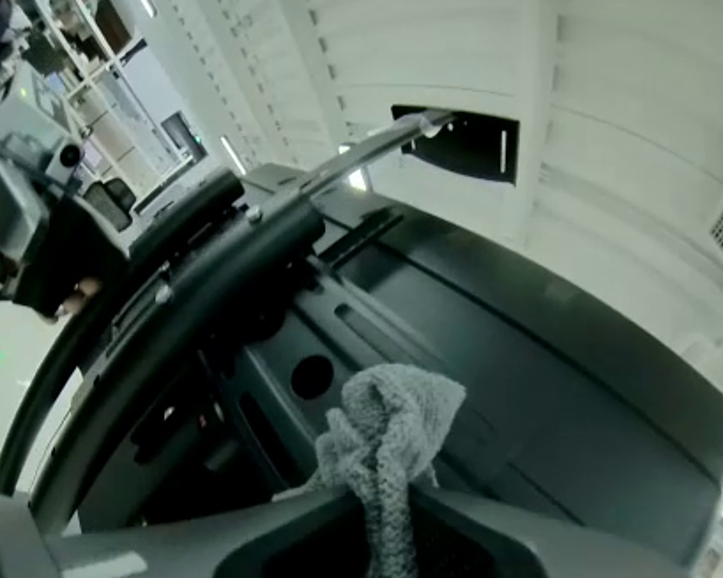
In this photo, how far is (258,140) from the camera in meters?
3.963

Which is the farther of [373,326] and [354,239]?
[354,239]

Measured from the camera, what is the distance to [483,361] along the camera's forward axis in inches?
8.70

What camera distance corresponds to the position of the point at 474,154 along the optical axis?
421 millimetres

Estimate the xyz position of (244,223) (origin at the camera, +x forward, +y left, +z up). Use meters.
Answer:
(0.208, 0.091, 0.053)

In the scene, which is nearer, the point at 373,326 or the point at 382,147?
the point at 373,326

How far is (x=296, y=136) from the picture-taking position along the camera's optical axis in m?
3.242

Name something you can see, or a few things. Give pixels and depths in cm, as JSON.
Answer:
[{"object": "grey cloth", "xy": [386, 428], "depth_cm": 9.2}]

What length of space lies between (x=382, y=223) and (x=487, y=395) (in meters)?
0.237

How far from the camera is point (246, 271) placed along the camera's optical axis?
199 millimetres

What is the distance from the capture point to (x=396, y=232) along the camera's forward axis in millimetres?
382

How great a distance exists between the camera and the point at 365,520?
7.3cm

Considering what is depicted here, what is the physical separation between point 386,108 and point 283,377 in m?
2.272

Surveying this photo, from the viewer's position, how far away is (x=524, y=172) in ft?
4.196

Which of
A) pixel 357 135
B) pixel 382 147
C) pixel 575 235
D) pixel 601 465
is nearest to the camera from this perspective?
pixel 601 465

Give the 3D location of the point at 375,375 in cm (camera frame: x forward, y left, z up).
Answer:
(10.4, -0.5, -3.5)

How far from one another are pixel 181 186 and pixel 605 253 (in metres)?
5.703

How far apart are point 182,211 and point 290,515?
392 mm
